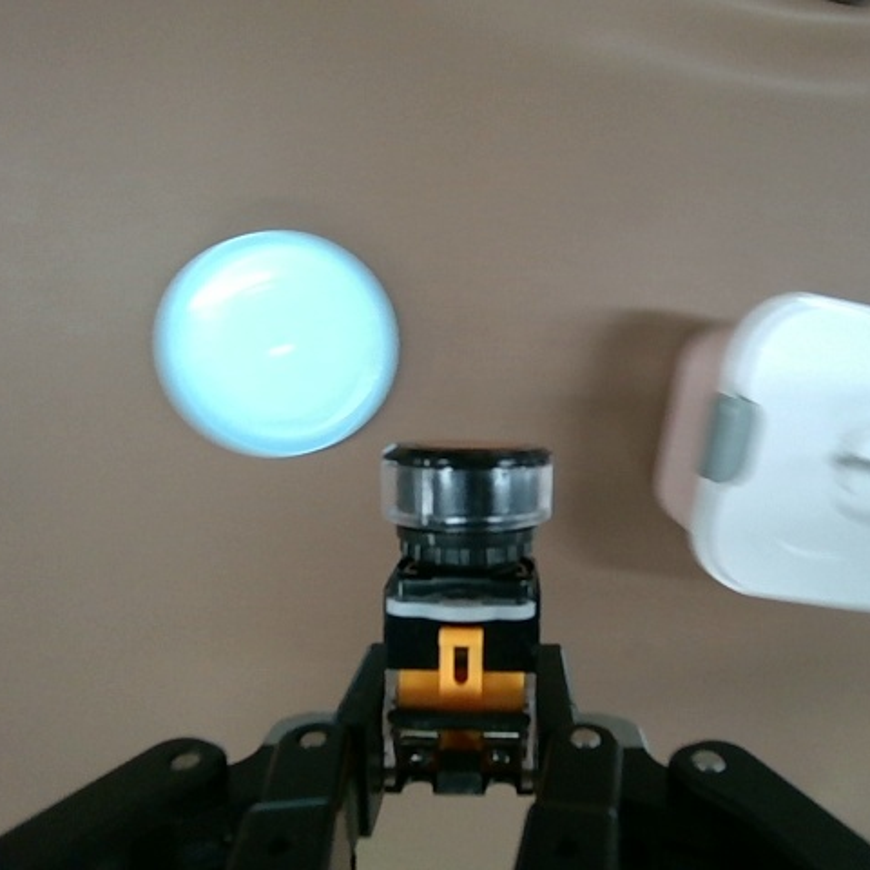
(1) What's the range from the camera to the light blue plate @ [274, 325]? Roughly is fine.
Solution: I'd estimate 59 cm.
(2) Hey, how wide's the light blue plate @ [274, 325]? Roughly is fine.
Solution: Close to 20 cm.
